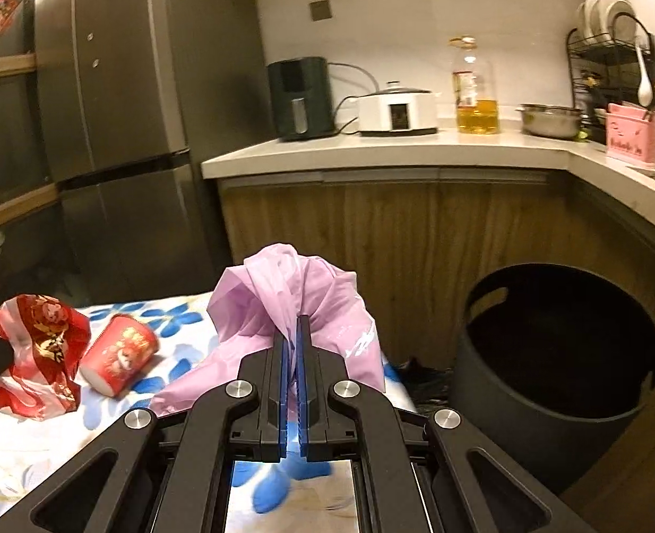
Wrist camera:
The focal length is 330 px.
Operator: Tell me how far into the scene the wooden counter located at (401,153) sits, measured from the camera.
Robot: ~0.710 meters.
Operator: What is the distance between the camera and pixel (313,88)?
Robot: ~0.995 meters.
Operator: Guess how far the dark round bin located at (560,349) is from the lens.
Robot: ~0.326 meters.
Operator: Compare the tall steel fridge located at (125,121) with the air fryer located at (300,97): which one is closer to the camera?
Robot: The tall steel fridge.
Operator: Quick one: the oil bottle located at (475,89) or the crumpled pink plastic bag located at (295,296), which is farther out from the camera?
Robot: The oil bottle.
